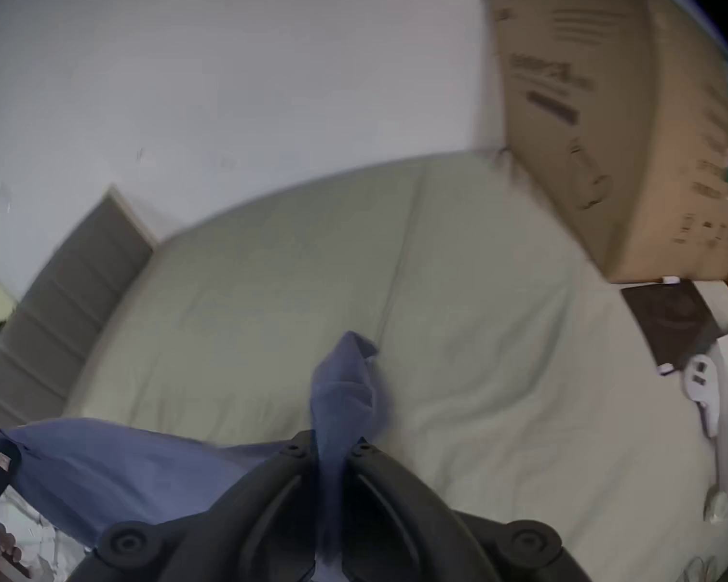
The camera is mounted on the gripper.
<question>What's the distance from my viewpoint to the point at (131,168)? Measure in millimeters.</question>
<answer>775 mm.</answer>
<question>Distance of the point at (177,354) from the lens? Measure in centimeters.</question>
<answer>50 cm.</answer>
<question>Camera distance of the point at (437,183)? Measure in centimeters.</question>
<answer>67 cm.</answer>
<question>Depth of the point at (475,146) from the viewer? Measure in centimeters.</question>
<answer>78 cm.</answer>
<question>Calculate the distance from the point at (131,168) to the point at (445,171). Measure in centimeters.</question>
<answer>117 cm.</answer>
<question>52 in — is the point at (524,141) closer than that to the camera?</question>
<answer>Yes.</answer>
